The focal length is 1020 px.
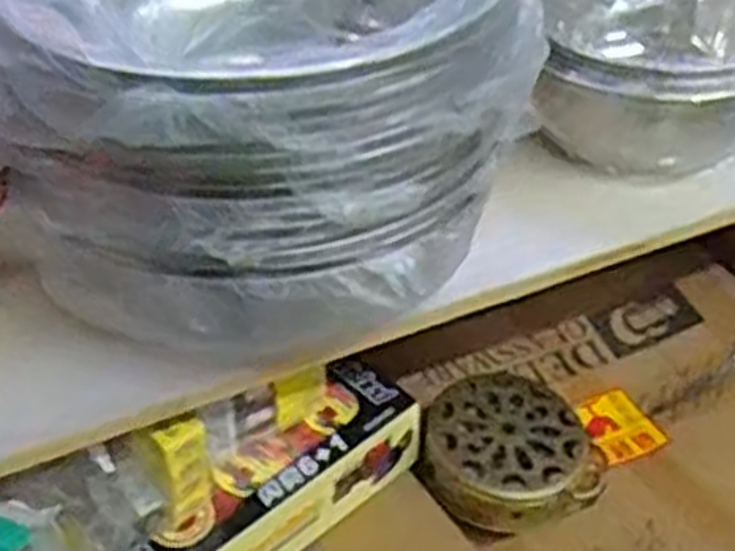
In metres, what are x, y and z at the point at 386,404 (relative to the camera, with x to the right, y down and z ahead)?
(0.017, 0.116, 0.927)

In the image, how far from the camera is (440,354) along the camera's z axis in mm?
1165

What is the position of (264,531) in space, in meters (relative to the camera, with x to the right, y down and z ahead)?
(-0.085, 0.210, 0.843)

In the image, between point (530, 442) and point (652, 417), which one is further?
point (652, 417)

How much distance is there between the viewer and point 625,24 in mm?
1018

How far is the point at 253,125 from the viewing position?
1.888 ft

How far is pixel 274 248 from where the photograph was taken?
633 millimetres

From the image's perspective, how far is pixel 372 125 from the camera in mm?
601

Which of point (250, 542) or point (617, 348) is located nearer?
point (250, 542)

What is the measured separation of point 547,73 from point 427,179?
0.274 metres

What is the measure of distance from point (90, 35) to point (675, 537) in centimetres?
72.4

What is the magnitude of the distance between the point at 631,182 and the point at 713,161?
0.077m

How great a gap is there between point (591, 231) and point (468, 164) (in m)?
0.277

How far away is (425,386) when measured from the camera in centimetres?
113.5

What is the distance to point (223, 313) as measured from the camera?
25.90 inches

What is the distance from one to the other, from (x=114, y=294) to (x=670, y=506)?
62.7 cm

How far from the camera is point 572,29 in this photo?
1031 mm

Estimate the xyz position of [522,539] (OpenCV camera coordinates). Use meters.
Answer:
(0.141, 0.241, 0.959)

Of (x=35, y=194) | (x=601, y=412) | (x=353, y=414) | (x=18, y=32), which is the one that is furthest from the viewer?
(x=601, y=412)

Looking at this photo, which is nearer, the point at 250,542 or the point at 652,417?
the point at 250,542

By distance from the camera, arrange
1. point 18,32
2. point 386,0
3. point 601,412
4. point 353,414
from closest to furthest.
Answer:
point 18,32, point 386,0, point 353,414, point 601,412

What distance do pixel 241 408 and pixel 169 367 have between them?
0.154 metres

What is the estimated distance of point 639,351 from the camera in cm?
120.2
